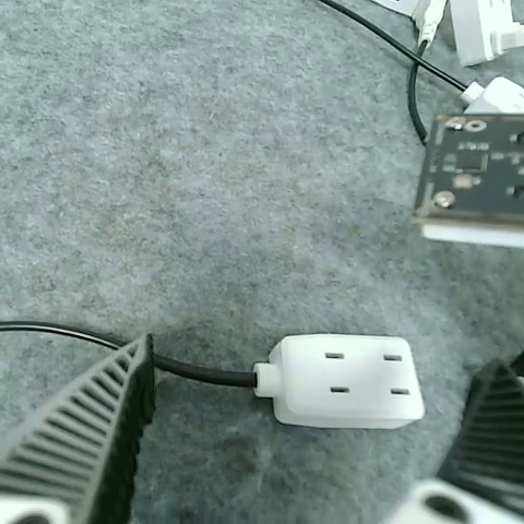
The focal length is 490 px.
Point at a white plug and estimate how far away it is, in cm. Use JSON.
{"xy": [324, 381], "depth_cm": 16.8}
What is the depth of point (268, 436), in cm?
17.3
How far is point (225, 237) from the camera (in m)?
0.210
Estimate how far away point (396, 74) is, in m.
0.287
